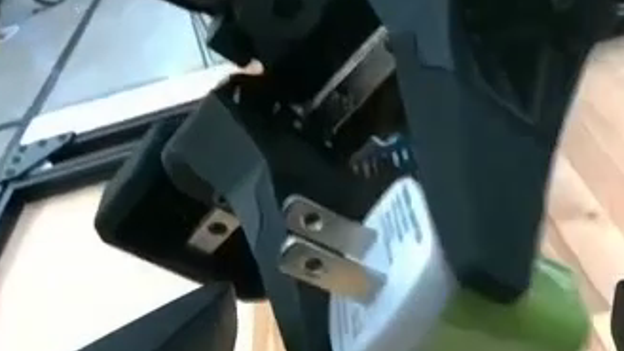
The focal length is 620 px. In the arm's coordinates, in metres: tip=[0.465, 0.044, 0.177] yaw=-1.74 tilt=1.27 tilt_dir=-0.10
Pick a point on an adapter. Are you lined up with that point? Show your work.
Adapter: pixel (461, 314)
Where the gripper would land if it went straight down: (428, 302)
Error right in the image ≈ 0.006 m
Error up in the image ≈ -0.015 m
Image right, in the arm's axes = (cos(yaw), sin(yaw)) = (cos(-1.74), sin(-1.74)) = (-0.168, -0.986)
Image up, in the arm's axes = (-sin(yaw), cos(yaw)) = (0.986, -0.168)
Move = error right × image right + error up × image up = 0.006 × (-0.168, -0.986) + (-0.015) × (0.986, -0.168) = (-0.016, -0.003) m
Goal = tip + move = (0.465, 0.044) + (-0.016, -0.003) = (0.449, 0.041) m
Length of the move = √((-0.016)² + (-0.003)²) = 0.016 m
Lined up (within 0.02 m)? 0.016 < 0.02, so yes
